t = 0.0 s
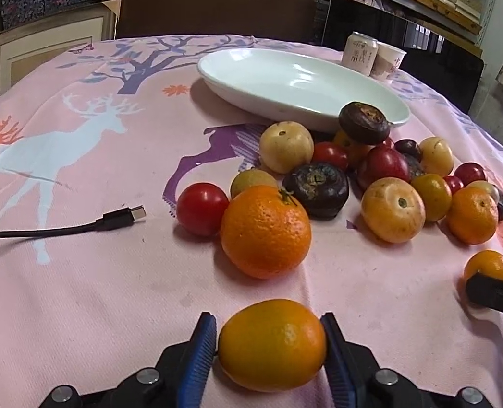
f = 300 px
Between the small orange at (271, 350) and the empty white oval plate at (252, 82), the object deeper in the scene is the empty white oval plate.
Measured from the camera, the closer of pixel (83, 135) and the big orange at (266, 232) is the big orange at (266, 232).
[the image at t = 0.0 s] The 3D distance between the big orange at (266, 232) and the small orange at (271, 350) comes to 5.2 centimeters.
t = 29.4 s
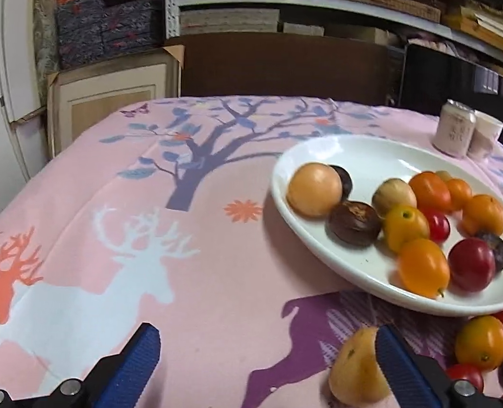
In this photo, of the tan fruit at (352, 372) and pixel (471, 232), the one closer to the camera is the tan fruit at (352, 372).
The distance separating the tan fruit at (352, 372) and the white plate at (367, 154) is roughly 27.1 centimeters.
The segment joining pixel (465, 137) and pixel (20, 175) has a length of 152.2 centimeters.
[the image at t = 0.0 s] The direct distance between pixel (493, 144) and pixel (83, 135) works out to 62.5 centimeters.
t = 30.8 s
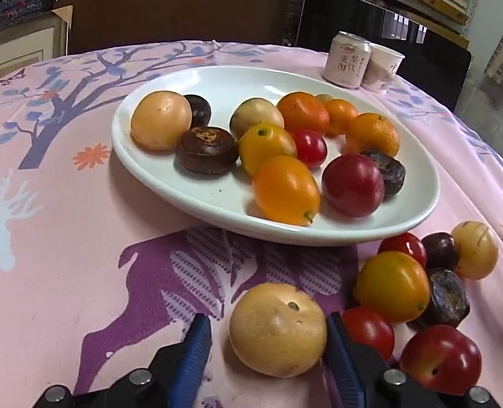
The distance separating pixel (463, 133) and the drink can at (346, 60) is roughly 23.4 centimeters.
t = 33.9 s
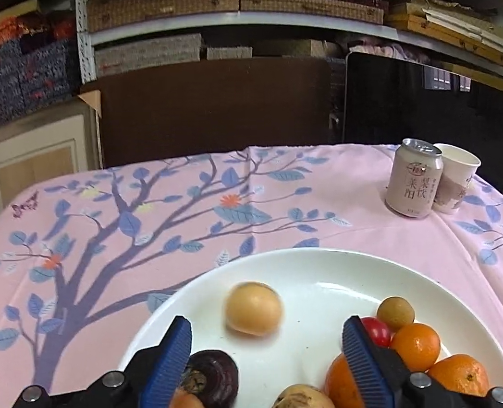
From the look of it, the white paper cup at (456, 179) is 32.2 centimeters from the camera.
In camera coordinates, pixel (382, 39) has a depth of 98.5 centimeters.
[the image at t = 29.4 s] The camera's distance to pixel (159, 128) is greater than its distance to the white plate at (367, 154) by 12.2 centimeters.
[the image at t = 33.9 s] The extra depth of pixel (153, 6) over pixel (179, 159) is 31.5 centimeters.
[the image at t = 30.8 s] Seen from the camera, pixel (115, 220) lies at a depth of 16.6 centimeters.
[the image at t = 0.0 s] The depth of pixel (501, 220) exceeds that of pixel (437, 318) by 9.2 centimeters.
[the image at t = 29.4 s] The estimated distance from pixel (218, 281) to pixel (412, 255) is 12.9 centimeters.
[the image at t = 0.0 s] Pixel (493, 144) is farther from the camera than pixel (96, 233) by 25.8 centimeters.
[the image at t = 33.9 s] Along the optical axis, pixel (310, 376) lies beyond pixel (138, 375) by 9.2 centimeters.
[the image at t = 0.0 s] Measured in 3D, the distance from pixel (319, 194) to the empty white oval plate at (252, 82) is 23.7 centimeters.
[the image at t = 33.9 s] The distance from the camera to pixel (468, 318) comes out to 16.4 centimeters.
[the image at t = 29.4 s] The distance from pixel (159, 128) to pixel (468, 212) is 43.4 centimeters.
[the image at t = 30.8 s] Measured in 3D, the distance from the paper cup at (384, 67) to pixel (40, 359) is 55.5 centimeters.
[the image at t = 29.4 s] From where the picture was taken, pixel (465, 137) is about 39.3 centimeters away.
